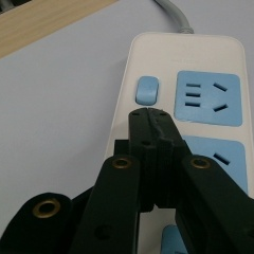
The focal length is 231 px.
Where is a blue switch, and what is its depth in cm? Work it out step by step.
Location: (147, 89)
Edges: (137, 91), (157, 91)
Apparent span = 157 - 137 = 20 px
Physical span ≈ 1.1 cm
Depth = focal length · physical span / apparent span = 231 · 1.1 / 20 = 12.7 cm
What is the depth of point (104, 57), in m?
0.186
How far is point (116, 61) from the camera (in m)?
0.183
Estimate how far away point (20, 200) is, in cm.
13.4
